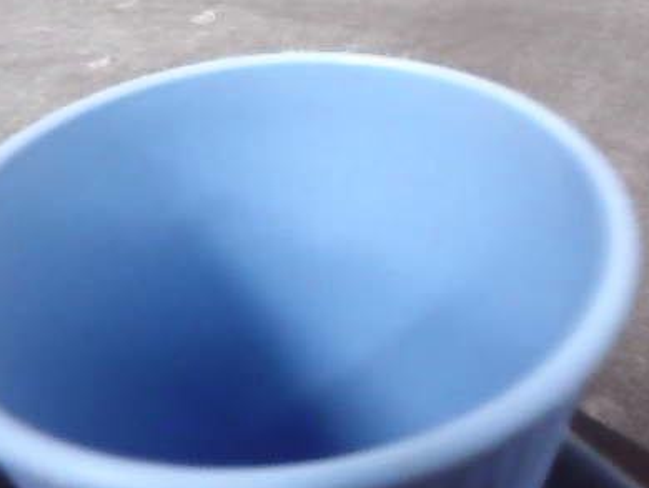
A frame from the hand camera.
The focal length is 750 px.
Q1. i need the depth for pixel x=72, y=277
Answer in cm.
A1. 11.3 centimetres

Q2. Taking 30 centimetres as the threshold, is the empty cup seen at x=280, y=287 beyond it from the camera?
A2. no

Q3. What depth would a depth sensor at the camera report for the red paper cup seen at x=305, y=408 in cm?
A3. I'd need a view that shows the red paper cup, and this one doesn't.

